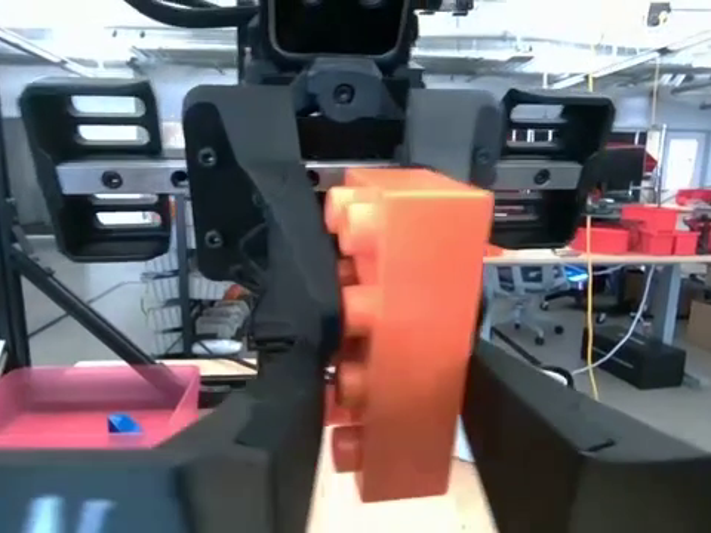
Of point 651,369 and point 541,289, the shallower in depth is point 651,369.
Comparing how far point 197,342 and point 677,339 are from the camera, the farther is point 677,339.
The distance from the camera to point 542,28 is 15 ft.
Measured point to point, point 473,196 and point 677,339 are 13 ft apart.
